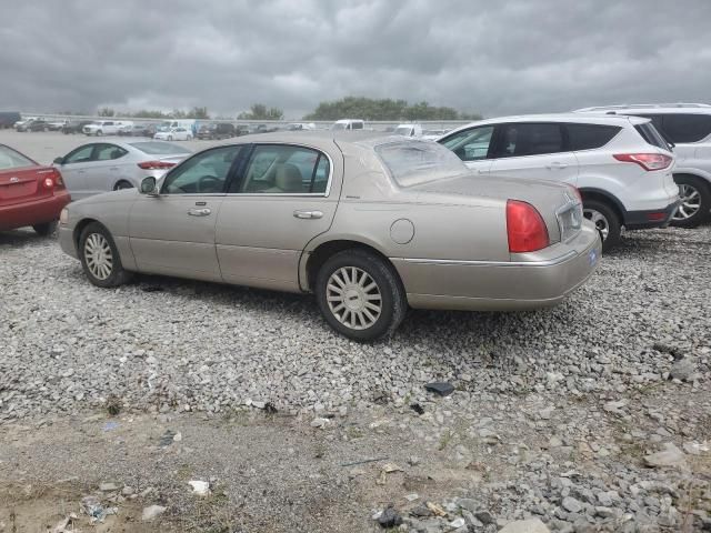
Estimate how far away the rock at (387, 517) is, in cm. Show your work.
Opposite edges: (376, 519), (402, 519)
Real span: about 11.9 cm
Span in the image = 402 - 376 = 26 px
Focal length: about 600 px
Depth = focal length * real span / span in the image = 600 * 11.9 / 26 = 274.6 cm
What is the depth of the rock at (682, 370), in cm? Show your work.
Opposite edges: (670, 369), (696, 369)
Real span: about 17.6 cm
Span in the image = 696 - 670 = 26 px
Depth = focal length * real span / span in the image = 600 * 17.6 / 26 = 406.2 cm
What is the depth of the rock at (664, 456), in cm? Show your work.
Opposite edges: (643, 459), (685, 458)
Real span: about 21.8 cm
Span in the image = sqrt((685 - 643)^2 + (459 - 458)^2) = 42 px
Depth = focal length * real span / span in the image = 600 * 21.8 / 42 = 311.4 cm
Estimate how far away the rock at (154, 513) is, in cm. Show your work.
Opposite edges: (141, 517), (166, 508)
Real span: about 12.6 cm
Span in the image = sqrt((166 - 141)^2 + (517 - 508)^2) = 27 px
Depth = focal length * real span / span in the image = 600 * 12.6 / 27 = 280.0 cm
